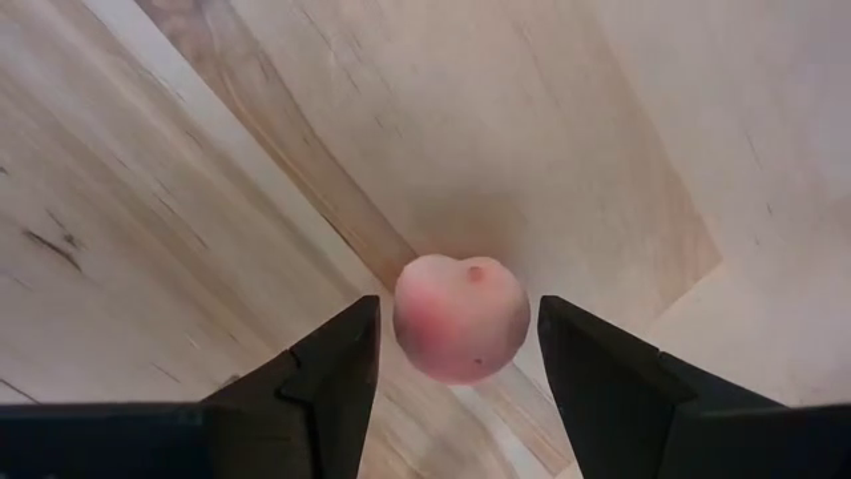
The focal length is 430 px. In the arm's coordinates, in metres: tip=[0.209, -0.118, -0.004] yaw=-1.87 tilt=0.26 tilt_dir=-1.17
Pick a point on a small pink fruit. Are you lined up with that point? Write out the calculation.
Small pink fruit: pixel (462, 301)
Going straight down, the gripper lands at: (468, 318)
Gap right in the picture ≈ -0.005 m
Gap up in the picture ≈ 0.008 m
Picture right, in the arm's axes = (cos(yaw), sin(yaw)) = (cos(-1.87), sin(-1.87)) = (-0.295, -0.956)
Picture up, in the arm's axes = (-sin(yaw), cos(yaw)) = (0.956, -0.295)
Move = gap right × picture right + gap up × picture up = -0.005 × (-0.295, -0.956) + 0.008 × (0.956, -0.295) = (0.009, 0.002) m
New position = tip + move = (0.209, -0.118) + (0.009, 0.002) = (0.218, -0.116) m
Length of the move = √(0.009² + 0.002²) = 0.009 m
Lined up (within 0.02 m)? 0.009 < 0.02, so yes
